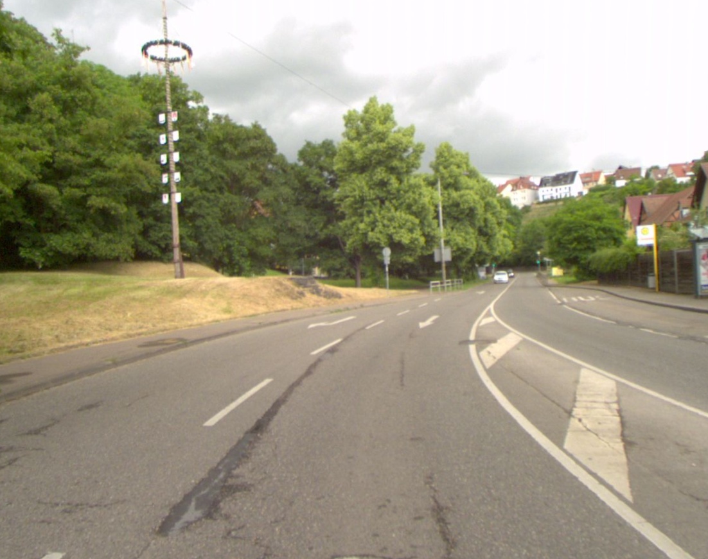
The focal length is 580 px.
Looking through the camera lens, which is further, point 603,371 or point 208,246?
point 208,246

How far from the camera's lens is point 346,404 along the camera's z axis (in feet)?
25.5

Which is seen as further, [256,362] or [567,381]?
[256,362]

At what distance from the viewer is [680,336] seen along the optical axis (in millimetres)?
14298

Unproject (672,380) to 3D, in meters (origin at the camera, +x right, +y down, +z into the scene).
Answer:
(4.74, 1.52, 8.88)

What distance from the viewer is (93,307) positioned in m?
19.7

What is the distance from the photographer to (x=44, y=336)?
13931mm

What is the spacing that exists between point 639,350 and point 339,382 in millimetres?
6636

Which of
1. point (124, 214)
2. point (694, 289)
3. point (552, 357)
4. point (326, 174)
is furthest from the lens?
point (326, 174)

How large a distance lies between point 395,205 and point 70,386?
3719 centimetres

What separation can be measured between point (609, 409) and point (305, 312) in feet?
63.2

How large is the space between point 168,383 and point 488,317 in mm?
14443

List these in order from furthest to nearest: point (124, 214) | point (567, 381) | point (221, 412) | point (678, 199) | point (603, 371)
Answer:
1. point (678, 199)
2. point (124, 214)
3. point (603, 371)
4. point (567, 381)
5. point (221, 412)

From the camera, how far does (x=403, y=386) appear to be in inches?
347

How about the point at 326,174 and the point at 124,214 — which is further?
the point at 326,174

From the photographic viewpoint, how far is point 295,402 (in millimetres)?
7985

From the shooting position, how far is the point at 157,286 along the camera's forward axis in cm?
2749

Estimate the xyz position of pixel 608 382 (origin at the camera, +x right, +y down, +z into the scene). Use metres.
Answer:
(3.75, 1.53, 8.78)

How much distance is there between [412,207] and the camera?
4519 centimetres

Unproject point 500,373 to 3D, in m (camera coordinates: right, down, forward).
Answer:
(2.41, 1.57, 9.80)

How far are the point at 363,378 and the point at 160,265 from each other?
121 ft

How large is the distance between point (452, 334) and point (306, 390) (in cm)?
786

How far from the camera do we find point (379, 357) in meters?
12.0
